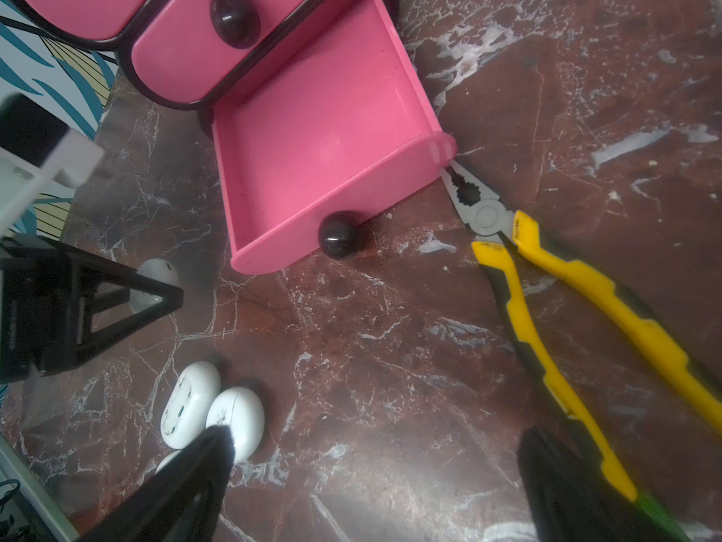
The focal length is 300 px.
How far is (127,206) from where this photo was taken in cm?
43.3

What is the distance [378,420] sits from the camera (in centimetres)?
19.4

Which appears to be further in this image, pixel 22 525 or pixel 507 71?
pixel 22 525

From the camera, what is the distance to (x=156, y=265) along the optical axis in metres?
0.26

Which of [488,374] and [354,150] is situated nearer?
[488,374]

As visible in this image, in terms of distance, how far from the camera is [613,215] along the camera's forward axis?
15.4 cm

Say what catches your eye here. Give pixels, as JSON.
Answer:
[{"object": "white cases", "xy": [235, 422]}]

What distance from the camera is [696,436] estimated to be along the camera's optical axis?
4.90 inches

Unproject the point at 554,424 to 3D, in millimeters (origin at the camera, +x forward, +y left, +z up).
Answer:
(149, -97, -72)

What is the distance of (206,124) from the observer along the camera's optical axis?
0.911 feet

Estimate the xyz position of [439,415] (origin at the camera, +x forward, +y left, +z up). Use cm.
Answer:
(17.7, -4.6, -7.8)

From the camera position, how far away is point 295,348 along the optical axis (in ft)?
0.78

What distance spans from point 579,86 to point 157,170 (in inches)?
18.25

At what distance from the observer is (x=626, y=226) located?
150 mm

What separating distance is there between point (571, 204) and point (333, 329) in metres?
0.17

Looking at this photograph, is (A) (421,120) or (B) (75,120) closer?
(A) (421,120)

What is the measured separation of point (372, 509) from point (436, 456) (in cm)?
5.2

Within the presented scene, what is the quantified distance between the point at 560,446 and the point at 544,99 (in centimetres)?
18.7
